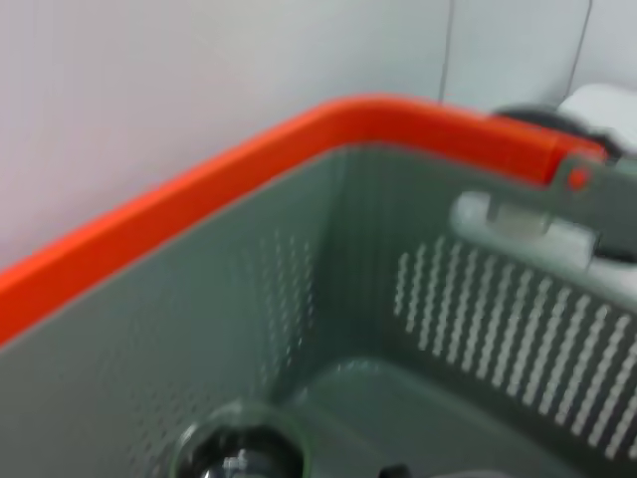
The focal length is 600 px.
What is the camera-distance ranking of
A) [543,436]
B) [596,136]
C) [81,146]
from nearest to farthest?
[81,146], [543,436], [596,136]

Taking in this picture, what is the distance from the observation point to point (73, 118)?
0.24m

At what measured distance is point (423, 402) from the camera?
402mm

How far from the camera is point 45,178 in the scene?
0.802 ft

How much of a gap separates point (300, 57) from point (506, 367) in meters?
0.22

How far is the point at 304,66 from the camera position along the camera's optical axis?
0.34 m

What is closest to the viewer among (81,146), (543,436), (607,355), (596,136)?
(81,146)

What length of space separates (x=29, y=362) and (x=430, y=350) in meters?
0.24

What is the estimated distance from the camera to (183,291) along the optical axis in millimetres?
293

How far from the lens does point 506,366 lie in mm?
364

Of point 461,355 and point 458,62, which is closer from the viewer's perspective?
point 461,355

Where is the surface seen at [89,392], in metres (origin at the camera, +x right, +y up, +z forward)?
(-0.100, -0.067, 0.274)

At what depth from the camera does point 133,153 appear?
0.27 metres

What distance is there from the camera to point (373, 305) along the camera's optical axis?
1.306ft

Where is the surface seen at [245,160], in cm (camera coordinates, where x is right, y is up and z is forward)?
(-3.2, 3.9, 28.9)

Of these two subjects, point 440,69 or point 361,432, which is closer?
point 361,432

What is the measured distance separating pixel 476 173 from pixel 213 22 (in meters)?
0.15

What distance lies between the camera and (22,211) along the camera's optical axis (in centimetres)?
24.4

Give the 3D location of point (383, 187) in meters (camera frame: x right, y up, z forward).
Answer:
(0.041, 0.032, 0.345)

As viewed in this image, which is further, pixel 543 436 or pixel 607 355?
pixel 543 436

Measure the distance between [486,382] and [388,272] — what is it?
0.09 m

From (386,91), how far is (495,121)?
12.7cm

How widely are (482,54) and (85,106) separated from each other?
382 millimetres
